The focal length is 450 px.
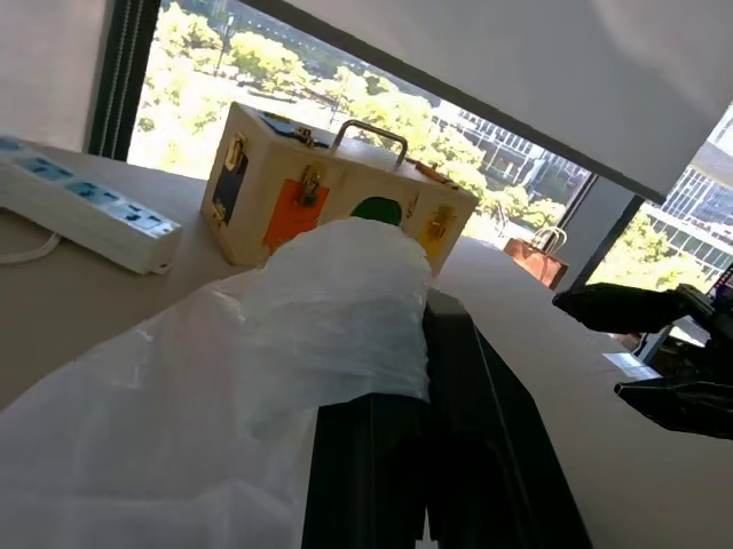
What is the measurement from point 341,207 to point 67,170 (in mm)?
243

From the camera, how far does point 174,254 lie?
400mm

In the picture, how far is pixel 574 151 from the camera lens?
1.033 meters

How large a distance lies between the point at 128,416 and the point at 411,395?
18.4 centimetres

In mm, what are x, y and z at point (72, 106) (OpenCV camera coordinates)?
(-418, -243, 630)

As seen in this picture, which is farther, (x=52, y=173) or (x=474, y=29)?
(x=474, y=29)

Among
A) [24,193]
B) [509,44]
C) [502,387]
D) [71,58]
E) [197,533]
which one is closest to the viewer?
[502,387]

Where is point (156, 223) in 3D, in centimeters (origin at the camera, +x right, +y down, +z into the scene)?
(-17.3, -4.4, 36.7)

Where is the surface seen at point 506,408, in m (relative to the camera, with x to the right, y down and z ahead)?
(0.019, 0.018, 0.060)

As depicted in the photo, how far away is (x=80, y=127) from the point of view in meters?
0.649

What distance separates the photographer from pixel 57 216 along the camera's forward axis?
1.123ft

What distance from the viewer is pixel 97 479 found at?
0.573 ft

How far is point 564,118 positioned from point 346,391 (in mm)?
1066

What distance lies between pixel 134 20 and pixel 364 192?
44.7 centimetres

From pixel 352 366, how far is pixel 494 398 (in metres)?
0.020

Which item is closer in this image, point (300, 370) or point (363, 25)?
point (300, 370)

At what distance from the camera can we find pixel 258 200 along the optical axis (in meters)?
0.404

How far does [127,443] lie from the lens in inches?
7.50

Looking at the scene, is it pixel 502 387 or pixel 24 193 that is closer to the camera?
pixel 502 387

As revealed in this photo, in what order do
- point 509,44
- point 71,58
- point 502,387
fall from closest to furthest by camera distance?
point 502,387 < point 71,58 < point 509,44

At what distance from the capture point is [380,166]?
466mm

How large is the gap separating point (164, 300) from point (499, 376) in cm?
33.2

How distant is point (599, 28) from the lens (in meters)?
0.871
